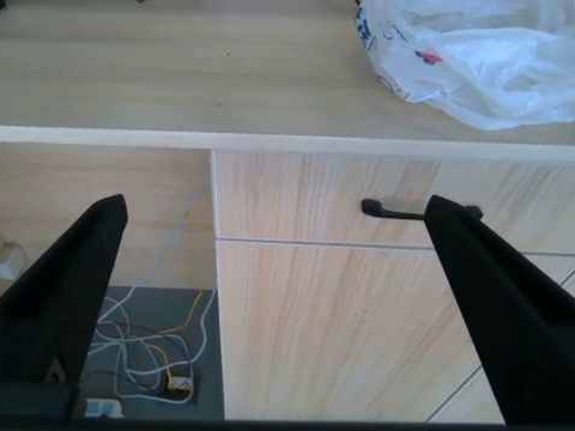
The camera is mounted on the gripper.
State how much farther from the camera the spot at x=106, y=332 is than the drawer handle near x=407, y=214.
About 758 mm.

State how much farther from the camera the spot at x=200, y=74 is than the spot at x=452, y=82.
About 76 mm.

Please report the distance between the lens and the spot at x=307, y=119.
About 400 mm.

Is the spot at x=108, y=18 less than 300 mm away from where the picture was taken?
No.

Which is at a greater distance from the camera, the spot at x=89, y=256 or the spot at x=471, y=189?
The spot at x=471, y=189.

